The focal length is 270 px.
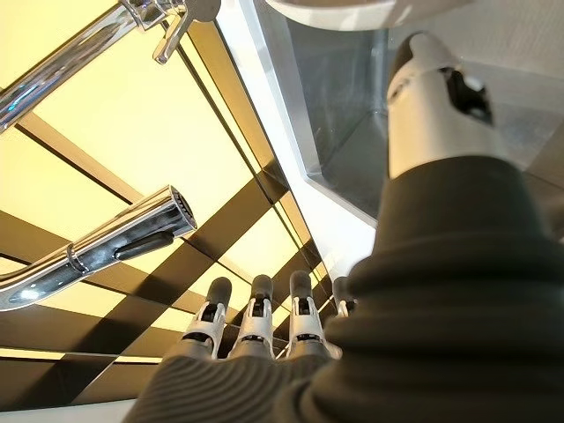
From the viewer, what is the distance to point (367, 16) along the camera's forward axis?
0.112 m

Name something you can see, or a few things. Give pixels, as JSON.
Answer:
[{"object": "chrome faucet", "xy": [97, 243]}]
